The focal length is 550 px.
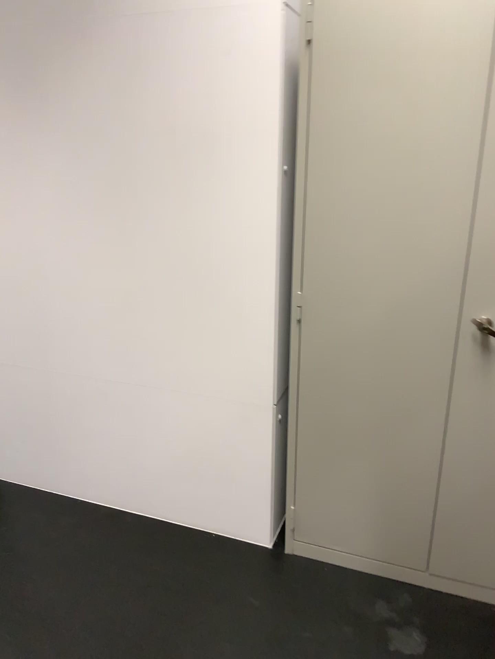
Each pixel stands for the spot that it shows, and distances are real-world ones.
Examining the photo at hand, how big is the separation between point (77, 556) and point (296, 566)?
0.80 metres

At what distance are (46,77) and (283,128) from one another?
2.80ft

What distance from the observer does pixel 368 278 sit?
1641 mm

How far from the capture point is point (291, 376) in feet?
5.97

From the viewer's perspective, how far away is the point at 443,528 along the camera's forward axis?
5.88 ft

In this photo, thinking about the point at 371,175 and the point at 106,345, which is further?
the point at 106,345

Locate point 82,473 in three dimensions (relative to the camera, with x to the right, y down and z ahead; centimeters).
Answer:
(-69, 64, 230)

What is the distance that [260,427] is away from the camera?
194cm

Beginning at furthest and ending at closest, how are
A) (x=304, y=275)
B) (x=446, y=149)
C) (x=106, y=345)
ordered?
(x=106, y=345) > (x=304, y=275) > (x=446, y=149)

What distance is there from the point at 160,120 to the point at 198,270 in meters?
0.49

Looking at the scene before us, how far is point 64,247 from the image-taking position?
79.1 inches

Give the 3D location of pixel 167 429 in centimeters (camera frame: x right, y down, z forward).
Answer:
(-30, 41, 209)

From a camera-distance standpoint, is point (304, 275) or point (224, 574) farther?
point (224, 574)

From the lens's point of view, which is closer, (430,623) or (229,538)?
(430,623)

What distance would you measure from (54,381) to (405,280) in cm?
143

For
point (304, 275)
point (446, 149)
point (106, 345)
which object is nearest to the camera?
point (446, 149)

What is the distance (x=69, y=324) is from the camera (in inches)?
82.8

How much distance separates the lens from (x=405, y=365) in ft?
5.52

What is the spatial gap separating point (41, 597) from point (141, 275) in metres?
1.13

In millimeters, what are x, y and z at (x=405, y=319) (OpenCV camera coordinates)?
(476, -9, 1640)

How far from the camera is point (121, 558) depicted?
1.98 metres

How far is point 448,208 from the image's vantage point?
150 centimetres

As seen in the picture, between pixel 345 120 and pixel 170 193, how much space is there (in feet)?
1.99
